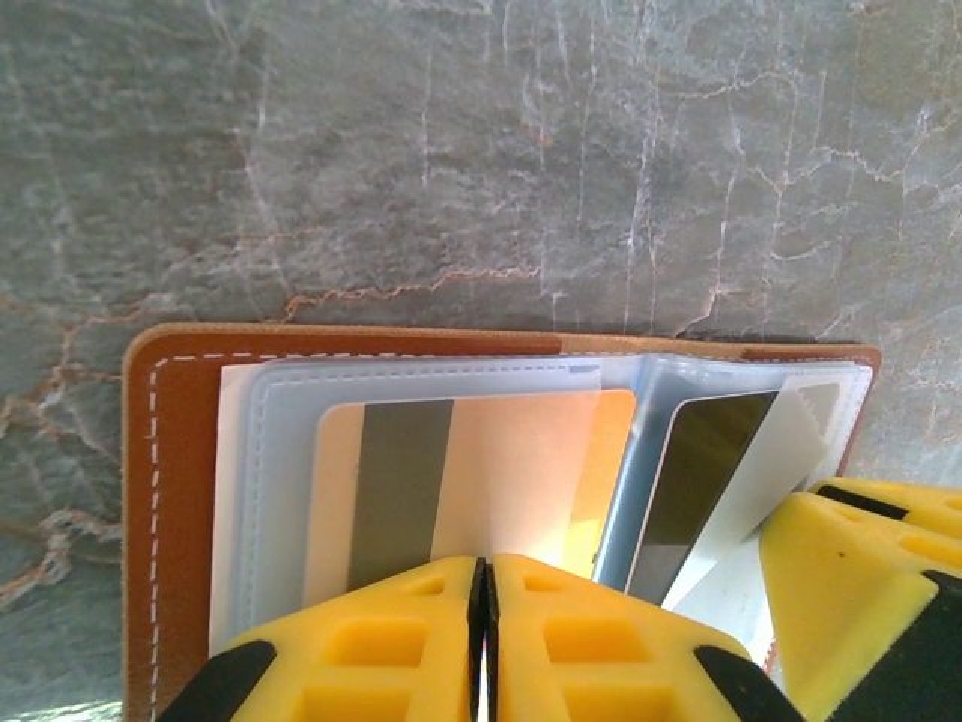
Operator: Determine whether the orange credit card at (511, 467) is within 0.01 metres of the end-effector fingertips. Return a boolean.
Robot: False
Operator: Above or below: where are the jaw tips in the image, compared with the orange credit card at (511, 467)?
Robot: Below
